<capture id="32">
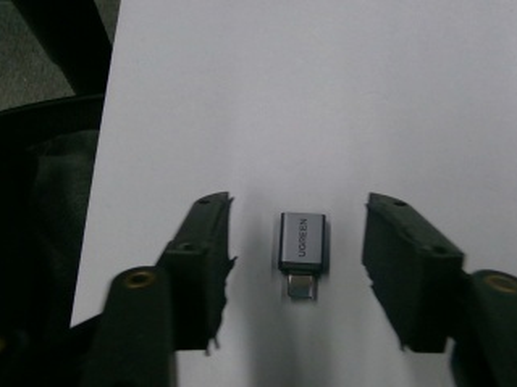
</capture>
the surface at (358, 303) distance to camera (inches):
4.3
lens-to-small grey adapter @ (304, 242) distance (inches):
4.4
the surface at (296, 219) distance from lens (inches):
4.5
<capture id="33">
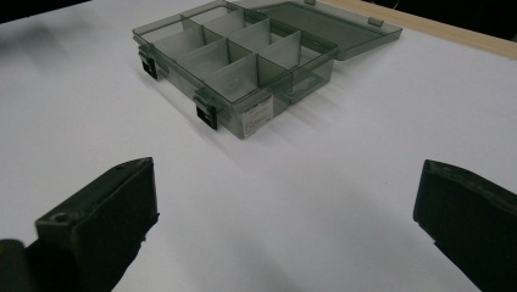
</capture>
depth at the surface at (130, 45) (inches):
14.8
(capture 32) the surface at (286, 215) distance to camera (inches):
4.5
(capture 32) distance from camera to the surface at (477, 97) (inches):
5.1
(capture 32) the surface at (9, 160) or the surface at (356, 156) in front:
surface at (356, 156)
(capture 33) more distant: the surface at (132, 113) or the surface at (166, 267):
surface at (132, 113)
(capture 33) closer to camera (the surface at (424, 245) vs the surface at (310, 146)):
surface at (424, 245)
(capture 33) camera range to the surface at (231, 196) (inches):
7.7
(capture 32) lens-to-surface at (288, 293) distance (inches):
4.4
